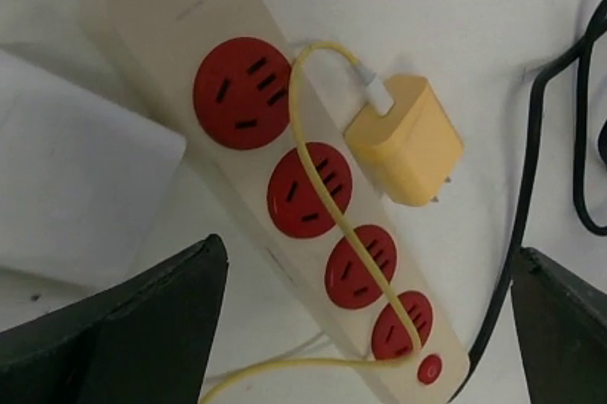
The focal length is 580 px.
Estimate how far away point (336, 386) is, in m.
0.291
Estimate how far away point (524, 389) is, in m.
0.417
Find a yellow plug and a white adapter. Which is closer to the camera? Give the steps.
Yellow plug: at (410, 147), depth ≈ 24.6 cm
White adapter: at (48, 179), depth ≈ 15.6 cm
Depths: 15.6 < 24.6
Answer: white adapter
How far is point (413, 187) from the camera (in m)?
0.254
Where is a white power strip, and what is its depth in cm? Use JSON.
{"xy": [179, 17], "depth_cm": 17.1}
